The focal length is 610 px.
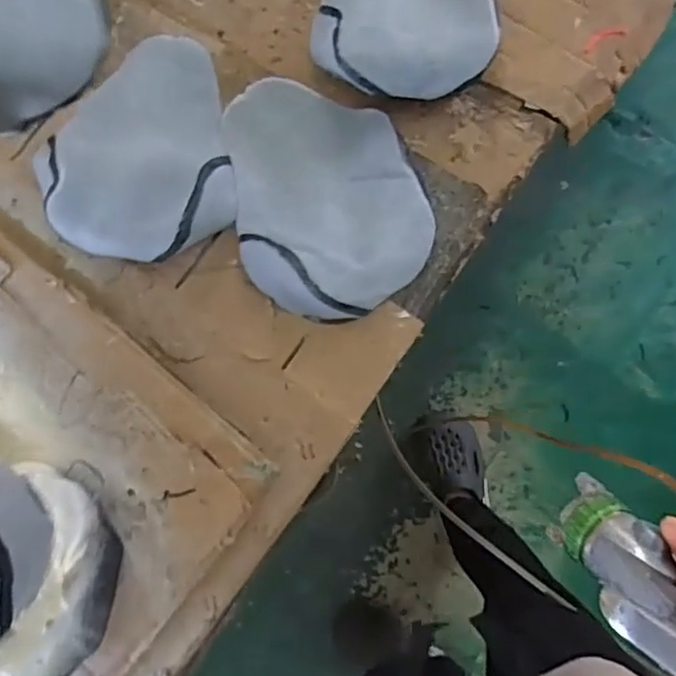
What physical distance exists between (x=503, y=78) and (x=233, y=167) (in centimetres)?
31.9

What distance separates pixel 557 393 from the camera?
1.339 metres

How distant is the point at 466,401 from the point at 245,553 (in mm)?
795

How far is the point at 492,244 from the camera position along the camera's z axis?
1.350 m

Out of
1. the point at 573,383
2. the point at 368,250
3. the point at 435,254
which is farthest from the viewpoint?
the point at 573,383

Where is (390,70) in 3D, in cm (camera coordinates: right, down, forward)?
(5.5, -28.2, 62.6)

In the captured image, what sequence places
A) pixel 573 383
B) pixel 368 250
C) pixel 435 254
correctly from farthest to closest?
pixel 573 383 → pixel 435 254 → pixel 368 250

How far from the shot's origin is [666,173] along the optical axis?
1.346m

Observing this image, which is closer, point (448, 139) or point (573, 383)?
point (448, 139)

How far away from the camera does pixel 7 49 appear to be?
12.71 inches

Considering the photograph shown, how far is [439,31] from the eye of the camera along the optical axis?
631mm

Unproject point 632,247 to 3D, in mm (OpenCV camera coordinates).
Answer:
(632, -198, 1325)

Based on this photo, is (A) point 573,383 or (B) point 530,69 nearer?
(B) point 530,69

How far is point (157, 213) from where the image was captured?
58.9 cm

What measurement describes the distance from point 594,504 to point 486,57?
504mm

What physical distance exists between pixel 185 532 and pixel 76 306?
256 millimetres

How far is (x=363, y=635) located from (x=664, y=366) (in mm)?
856

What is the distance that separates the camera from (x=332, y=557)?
139.5 cm

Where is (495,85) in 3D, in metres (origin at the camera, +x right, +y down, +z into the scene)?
(0.178, -0.285, 0.676)

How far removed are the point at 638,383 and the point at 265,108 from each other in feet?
3.370

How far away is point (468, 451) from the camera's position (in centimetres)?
130.3

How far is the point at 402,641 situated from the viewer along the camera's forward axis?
4.415 ft

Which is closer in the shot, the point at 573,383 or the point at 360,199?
the point at 360,199
